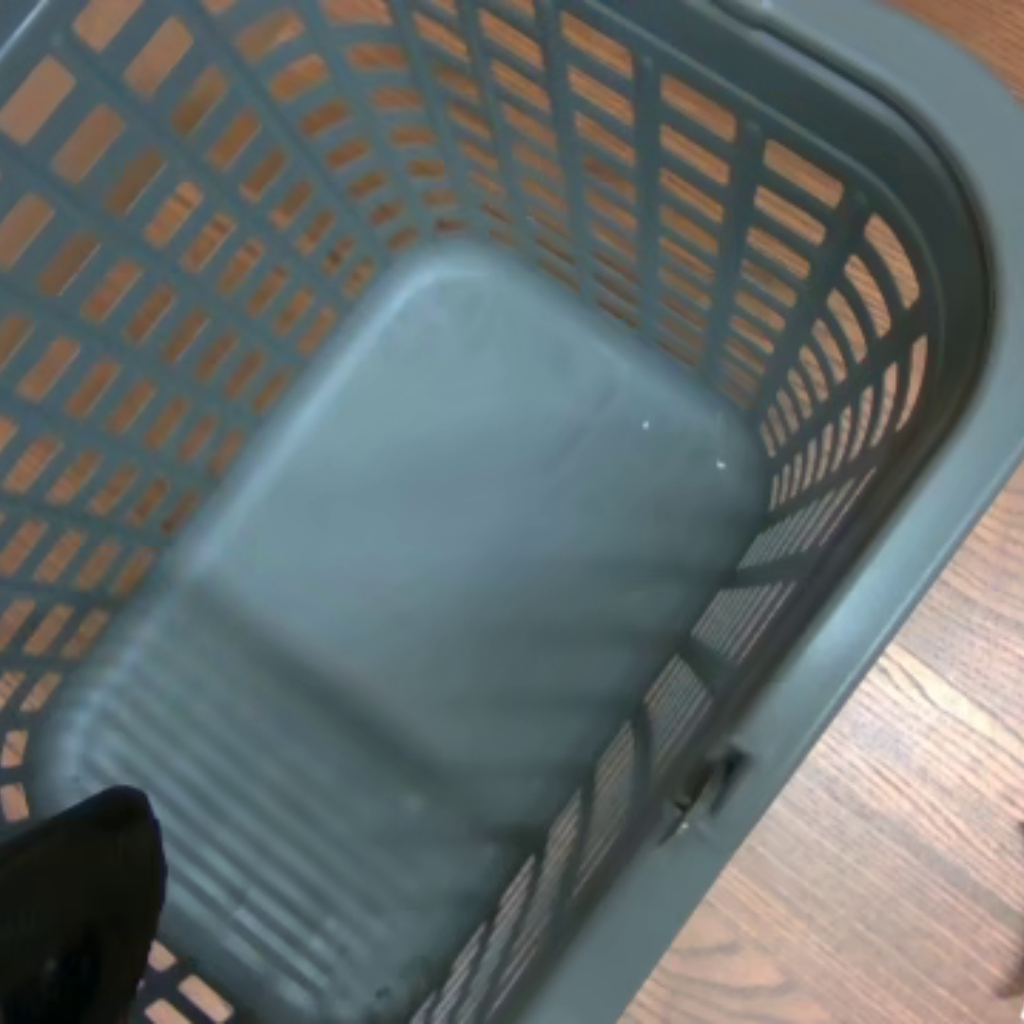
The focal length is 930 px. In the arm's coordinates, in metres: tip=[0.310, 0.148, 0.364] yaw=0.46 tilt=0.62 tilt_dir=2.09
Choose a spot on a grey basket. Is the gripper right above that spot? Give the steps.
Grey basket: pixel (516, 311)
Going straight down, the gripper lands at: (660, 703)
Gap right in the image ~ -0.075 m
Gap up in the image ~ 0.197 m
Image right, in the arm's axes = (cos(yaw), sin(yaw)) = (cos(0.46), sin(0.46)) = (0.896, 0.444)
Image up, in the arm's axes = (-sin(yaw), cos(yaw)) = (-0.444, 0.896)
Move = gap right * image right + gap up * image up = -0.075 * (0.896, 0.444) + 0.197 * (-0.444, 0.896) = (-0.155, 0.143) m
Target = tip + move = (0.310, 0.148) + (-0.155, 0.143) = (0.155, 0.291) m
Distance to move = sqrt((-0.155)**2 + 0.143**2) = 0.211 m
Lined up (within 0.02 m)? 0.211 >= 0.02, so no
